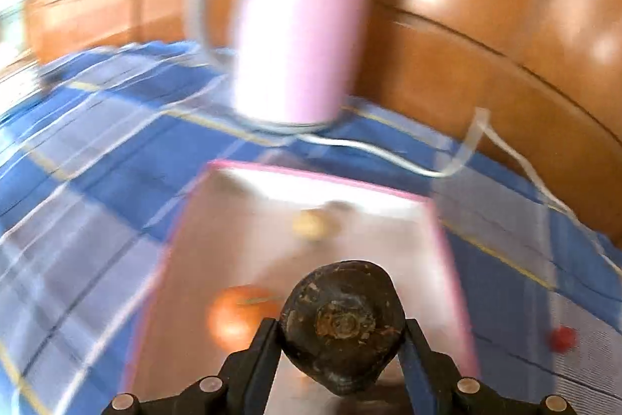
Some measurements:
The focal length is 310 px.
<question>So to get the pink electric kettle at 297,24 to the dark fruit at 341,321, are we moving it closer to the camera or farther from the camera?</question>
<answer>Closer.</answer>
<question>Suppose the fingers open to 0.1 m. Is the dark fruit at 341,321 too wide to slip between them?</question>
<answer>No.</answer>
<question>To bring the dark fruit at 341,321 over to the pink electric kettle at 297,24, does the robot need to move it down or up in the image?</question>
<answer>Up.</answer>
